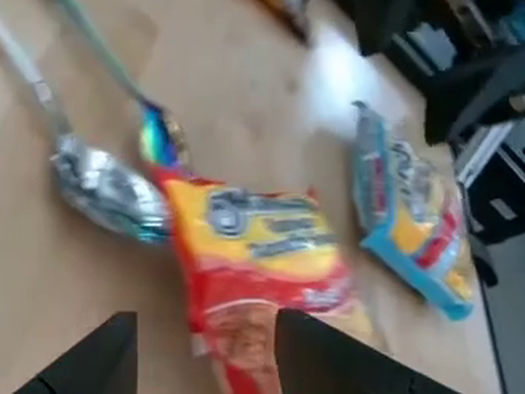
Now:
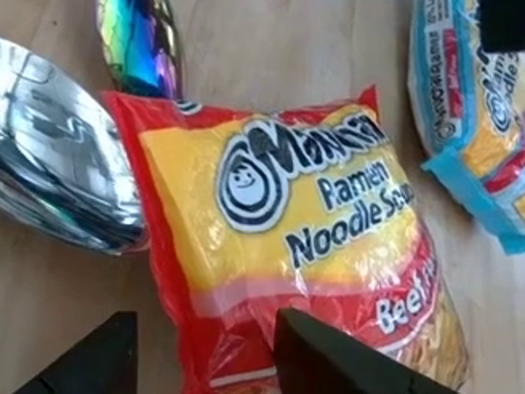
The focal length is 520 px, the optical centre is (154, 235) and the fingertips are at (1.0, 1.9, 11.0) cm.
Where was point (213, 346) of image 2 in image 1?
[207, 287]
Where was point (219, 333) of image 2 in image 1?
[209, 281]
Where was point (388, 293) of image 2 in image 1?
[312, 286]
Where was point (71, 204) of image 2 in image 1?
[128, 218]
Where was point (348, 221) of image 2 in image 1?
[286, 243]
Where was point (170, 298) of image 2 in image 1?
[184, 258]
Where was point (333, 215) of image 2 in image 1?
[276, 237]
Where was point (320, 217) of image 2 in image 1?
[268, 237]
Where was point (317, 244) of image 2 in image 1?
[267, 250]
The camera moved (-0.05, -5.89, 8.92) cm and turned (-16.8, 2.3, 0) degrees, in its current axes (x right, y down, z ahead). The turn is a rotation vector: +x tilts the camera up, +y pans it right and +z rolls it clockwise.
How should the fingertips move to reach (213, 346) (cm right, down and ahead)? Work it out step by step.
Match in image 1: (207, 287)
Lens distortion: small
With the camera's turn undone = (207, 287) rotated by (16.8, -2.3, 0) degrees = (186, 133)
Shift in y = 133 - 346 = -213 px
Pixels from centre = 133 - 235 = -102 px
Depth = (focal length · move down - pixels from centre · move ahead) / shift = (520 · (-5.89) - (-102) · 8.92) / (-213) = (-3062.8 - (-909.84)) / (-213) = -2152.96 / (-213) = 10.1 cm
Right of the camera = (x - centre x) · depth / focal length = (213 - 154) · 10.1 / 520 = 1.1 cm
Down from the camera = (y - centre y) · depth / focal length = (346 - 235) · 10.1 / 520 = 2.2 cm
From the fingertips = (right, down, depth) - fingertips = (1.1, 2.2, 10.1) - (1.0, 1.9, 11.0) = (0.1, 0.3, -0.9) cm
Between the fingers? yes
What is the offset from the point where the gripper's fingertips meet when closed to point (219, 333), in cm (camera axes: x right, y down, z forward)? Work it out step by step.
Match in image 1: (209, 281)
Lens distortion: small
With the camera's turn undone = (209, 281) rotated by (16.8, -2.3, 0) degrees = (189, 127)
Shift in y = 127 - 333 = -206 px
Pixels from centre = 127 - 235 = -108 px
Depth = (focal length · move down - pixels from centre · move ahead) / shift = (520 · (-5.89) - (-108) · 8.92) / (-206) = (-3062.8 - (-963.36)) / (-206) = -2099.44 / (-206) = 10.2 cm
Right of the camera = (x - centre x) · depth / focal length = (219 - 154) · 10.2 / 520 = 1.3 cm
Down from the camera = (y - centre y) · depth / focal length = (333 - 235) · 10.2 / 520 = 1.9 cm
From the fingertips = (right, down, depth) - fingertips = (1.3, 1.9, 10.2) - (1.0, 1.9, 11.0) = (0.3, 0.0, -0.8) cm
Between the fingers? yes
